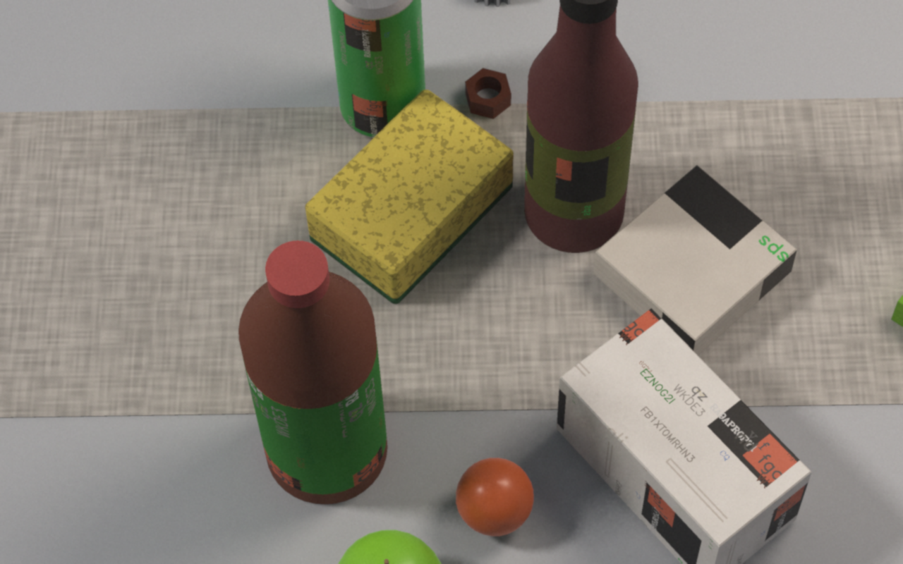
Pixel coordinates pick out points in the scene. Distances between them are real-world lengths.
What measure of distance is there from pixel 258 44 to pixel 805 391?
0.405 meters

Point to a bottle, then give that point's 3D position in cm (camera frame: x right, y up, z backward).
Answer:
(314, 377), at (-6.8, -4.7, -106.6)

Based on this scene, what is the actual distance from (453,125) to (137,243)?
0.659 ft

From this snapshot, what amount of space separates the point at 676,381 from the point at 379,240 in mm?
196

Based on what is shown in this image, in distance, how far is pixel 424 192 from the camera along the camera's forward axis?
1.250 metres

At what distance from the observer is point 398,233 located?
1.237m

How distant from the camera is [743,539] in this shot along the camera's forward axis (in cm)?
113.9

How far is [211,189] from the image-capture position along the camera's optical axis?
1299 mm

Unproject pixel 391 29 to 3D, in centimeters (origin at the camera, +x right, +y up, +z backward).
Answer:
(-3.4, 14.2, -121.1)

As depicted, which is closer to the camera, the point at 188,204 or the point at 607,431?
the point at 607,431

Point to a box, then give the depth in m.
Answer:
(695, 259), 1.239 m

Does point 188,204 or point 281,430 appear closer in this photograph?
point 281,430

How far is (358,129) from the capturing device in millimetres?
1308

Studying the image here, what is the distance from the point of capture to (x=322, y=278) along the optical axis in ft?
3.369

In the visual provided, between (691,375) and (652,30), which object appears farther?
(652,30)

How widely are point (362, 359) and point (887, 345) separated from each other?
1.113 ft

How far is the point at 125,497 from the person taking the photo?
47.52 inches

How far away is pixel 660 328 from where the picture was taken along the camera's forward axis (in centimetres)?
117.3

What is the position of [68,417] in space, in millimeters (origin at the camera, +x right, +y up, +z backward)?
(-219, -78, -1231)
